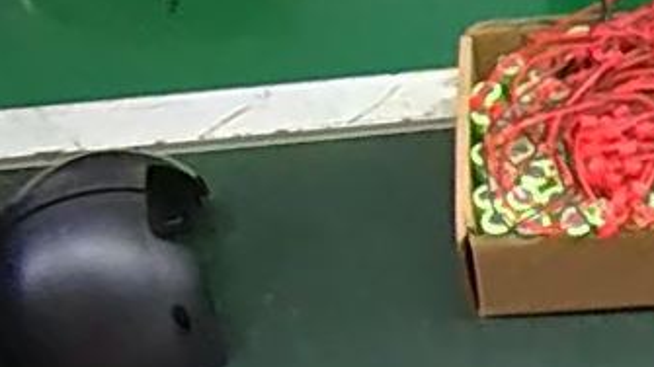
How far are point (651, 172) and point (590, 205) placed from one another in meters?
0.03

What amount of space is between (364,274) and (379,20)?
1.332ft

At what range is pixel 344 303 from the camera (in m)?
0.50

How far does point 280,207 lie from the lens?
0.55 m

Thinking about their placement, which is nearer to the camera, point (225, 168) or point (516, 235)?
point (516, 235)

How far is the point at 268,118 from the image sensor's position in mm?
587

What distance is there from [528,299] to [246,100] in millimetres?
203

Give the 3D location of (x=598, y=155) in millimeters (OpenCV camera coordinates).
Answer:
(111, -11, 452)

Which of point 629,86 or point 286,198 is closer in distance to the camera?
point 629,86

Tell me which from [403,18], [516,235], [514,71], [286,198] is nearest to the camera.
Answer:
[516,235]

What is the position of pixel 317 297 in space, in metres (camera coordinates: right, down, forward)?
(-0.004, 0.050, 0.504)

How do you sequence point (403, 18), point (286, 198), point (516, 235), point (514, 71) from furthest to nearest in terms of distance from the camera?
1. point (403, 18)
2. point (286, 198)
3. point (514, 71)
4. point (516, 235)

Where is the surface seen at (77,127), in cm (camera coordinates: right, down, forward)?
(-13.1, -3.0, 60.5)

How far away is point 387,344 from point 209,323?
2.95 inches

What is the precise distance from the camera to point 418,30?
888mm

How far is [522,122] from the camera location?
1.576 ft

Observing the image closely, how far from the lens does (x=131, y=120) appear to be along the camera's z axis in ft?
1.97

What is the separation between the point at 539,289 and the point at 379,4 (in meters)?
0.44

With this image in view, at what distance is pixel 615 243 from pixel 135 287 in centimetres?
19.8

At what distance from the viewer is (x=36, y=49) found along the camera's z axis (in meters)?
0.85

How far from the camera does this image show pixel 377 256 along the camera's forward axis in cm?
51.0

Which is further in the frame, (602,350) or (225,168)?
(225,168)

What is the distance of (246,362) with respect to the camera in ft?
1.59
